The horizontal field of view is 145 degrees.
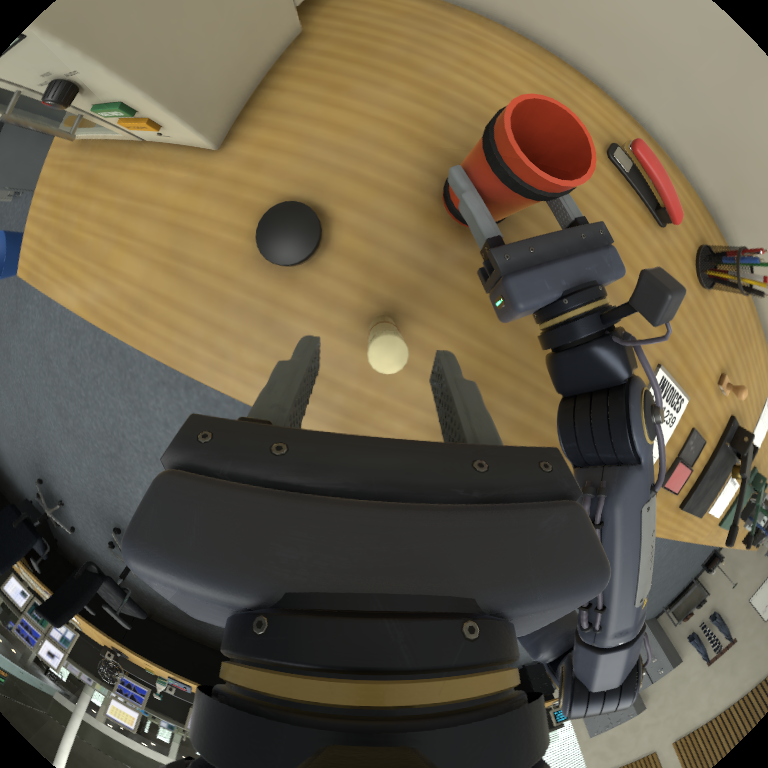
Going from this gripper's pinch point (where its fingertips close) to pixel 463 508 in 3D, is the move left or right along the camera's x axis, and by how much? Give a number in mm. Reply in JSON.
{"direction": "right", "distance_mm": 21}

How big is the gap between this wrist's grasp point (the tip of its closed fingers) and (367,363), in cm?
17.4

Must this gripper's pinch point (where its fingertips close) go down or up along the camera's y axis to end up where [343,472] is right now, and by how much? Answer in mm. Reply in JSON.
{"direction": "down", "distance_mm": 34}

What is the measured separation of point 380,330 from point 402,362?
32 mm

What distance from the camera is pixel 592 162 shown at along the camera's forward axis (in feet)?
0.406

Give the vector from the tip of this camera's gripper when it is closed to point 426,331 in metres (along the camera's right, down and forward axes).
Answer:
(0.050, -0.044, 0.164)

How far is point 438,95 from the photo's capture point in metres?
0.236

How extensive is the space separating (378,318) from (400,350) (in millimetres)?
106

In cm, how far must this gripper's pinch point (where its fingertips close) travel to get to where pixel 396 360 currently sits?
4.1

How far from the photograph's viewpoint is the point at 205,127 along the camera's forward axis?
0.651 ft

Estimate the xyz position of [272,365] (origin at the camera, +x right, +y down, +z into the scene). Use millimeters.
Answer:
(-128, -21, 333)

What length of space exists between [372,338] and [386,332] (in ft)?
0.037

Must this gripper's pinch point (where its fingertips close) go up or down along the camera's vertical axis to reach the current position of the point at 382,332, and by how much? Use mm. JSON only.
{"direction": "up", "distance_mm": 22}

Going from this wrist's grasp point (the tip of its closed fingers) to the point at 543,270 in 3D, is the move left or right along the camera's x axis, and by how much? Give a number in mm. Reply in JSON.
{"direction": "right", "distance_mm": 112}

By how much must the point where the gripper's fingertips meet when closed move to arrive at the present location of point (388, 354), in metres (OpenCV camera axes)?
(0.007, -0.006, 0.038)

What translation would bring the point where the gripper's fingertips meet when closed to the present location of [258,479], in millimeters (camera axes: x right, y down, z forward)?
(-24, 35, -102)

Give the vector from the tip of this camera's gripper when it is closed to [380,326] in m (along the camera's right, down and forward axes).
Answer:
(0.001, -0.032, 0.074)

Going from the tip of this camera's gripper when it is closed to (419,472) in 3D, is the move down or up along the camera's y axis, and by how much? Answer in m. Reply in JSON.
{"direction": "down", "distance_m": 0.034}

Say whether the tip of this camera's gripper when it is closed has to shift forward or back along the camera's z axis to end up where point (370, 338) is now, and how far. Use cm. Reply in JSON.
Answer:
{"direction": "forward", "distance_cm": 5.8}

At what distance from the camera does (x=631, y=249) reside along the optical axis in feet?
0.967
